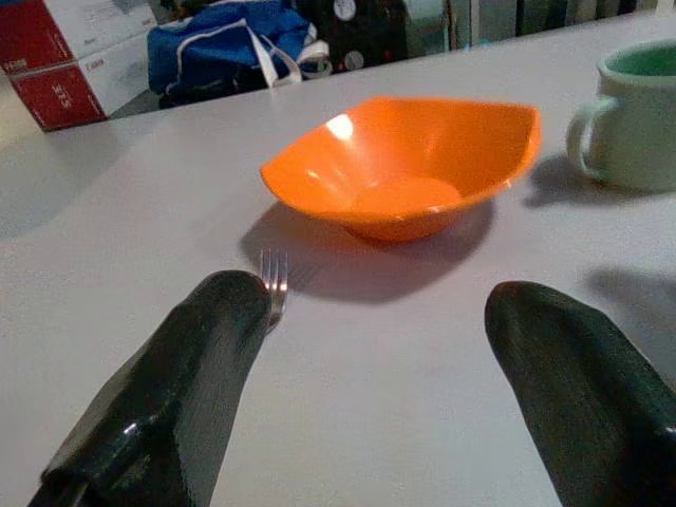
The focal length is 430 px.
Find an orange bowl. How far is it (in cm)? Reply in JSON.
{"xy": [408, 163], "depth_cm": 38.0}
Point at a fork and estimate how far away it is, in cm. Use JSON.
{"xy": [275, 277], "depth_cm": 29.7}
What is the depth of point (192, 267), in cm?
34.4
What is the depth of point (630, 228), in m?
0.289
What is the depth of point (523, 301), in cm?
8.7
